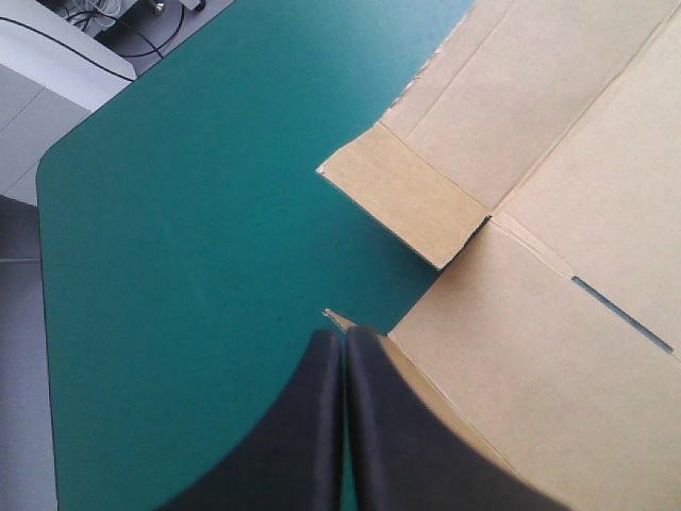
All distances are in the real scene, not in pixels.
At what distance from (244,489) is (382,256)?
0.308 m

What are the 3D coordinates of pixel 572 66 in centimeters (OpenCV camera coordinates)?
(14.3, -9.8, 32.0)

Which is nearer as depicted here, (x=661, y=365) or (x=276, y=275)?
(x=661, y=365)

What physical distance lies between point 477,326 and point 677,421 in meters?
0.107

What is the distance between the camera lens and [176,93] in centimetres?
52.5

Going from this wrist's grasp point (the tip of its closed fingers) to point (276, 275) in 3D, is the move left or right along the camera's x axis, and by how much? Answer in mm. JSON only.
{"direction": "left", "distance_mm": 48}

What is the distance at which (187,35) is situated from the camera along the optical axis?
72.49 inches

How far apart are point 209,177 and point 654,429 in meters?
0.373

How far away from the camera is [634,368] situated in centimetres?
27.7

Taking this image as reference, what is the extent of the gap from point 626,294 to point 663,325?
0.074 ft

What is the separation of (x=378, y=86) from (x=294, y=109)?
0.077m

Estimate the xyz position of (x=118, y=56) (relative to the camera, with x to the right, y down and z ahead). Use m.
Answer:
(-0.742, -0.589, 1.812)

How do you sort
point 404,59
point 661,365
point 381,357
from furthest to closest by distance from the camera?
point 404,59 > point 661,365 > point 381,357

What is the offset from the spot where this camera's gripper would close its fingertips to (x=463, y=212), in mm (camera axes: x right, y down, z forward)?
(74, -42, 194)

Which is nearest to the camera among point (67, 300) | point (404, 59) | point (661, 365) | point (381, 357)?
point (381, 357)

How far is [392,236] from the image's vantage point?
36.8 cm

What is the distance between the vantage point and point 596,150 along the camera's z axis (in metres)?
0.313

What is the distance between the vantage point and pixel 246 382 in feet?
1.298

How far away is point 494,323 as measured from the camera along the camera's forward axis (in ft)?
1.037

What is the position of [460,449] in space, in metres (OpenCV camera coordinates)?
(0.017, 0.029, 0.071)

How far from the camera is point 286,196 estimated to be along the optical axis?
42.3cm

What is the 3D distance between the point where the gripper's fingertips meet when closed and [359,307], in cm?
24.8

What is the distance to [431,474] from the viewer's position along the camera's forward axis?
6.4 cm

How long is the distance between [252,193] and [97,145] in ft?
0.755

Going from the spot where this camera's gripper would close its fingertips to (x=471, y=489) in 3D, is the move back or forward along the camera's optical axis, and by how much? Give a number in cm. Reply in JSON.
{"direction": "back", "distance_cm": 6.0}

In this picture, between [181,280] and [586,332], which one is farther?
[181,280]
